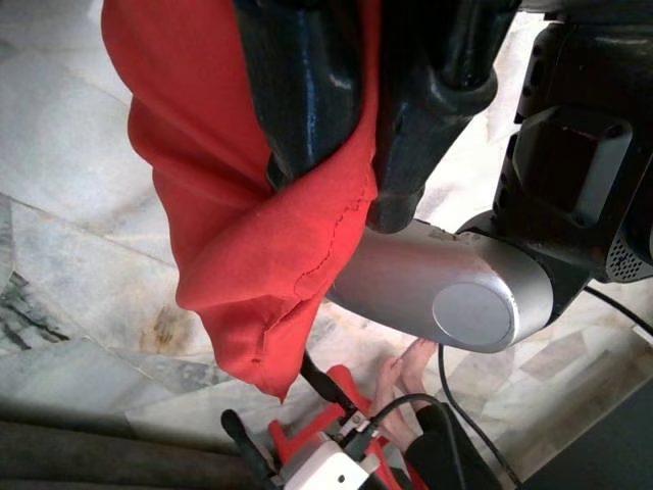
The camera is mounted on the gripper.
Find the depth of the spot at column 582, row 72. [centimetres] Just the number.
18.6
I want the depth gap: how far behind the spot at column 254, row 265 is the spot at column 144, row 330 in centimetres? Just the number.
89.8
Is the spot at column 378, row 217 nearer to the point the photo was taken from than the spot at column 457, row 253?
Yes.
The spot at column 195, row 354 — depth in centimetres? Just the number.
107.6
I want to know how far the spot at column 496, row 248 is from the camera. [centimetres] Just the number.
26.8
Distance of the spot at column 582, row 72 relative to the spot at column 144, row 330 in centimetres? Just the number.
102.9
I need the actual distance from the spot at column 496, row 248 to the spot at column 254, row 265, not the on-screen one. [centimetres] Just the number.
22.0
